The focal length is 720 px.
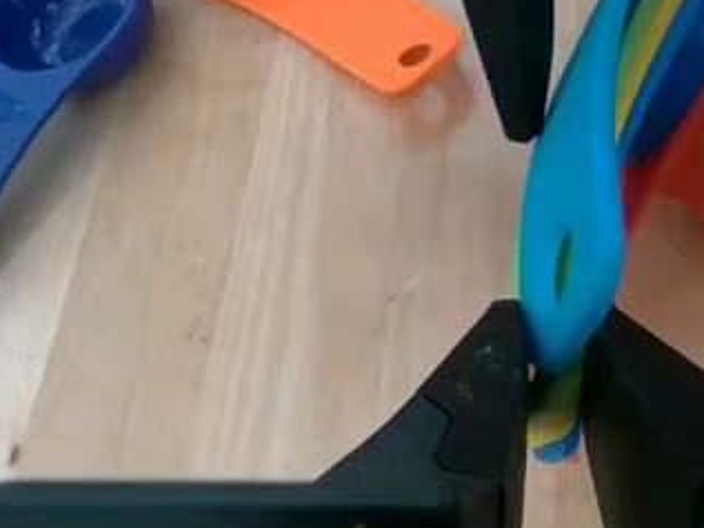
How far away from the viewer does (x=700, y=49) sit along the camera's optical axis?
107 millimetres

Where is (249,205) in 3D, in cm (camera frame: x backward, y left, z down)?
(-21.3, 2.8, -1.7)

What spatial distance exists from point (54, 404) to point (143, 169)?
0.230 ft

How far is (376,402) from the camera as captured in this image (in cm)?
18.4

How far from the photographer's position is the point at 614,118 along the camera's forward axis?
9.2 cm

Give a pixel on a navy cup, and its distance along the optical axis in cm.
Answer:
(7, 92), 22.3 cm

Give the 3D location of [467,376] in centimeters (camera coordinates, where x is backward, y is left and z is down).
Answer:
(-7.9, -1.3, 1.2)

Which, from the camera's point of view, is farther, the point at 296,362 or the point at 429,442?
the point at 296,362

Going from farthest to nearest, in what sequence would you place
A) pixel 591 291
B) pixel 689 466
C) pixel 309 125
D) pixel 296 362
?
pixel 309 125
pixel 296 362
pixel 591 291
pixel 689 466

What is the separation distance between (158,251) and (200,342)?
0.103 feet

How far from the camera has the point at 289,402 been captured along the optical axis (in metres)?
0.19

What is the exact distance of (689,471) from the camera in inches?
2.28

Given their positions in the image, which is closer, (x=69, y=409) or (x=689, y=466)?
(x=689, y=466)

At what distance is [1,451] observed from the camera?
208mm

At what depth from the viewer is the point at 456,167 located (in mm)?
199

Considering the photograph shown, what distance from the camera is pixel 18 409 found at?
0.21 meters

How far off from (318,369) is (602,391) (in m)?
0.12

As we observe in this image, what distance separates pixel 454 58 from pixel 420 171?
0.125 ft
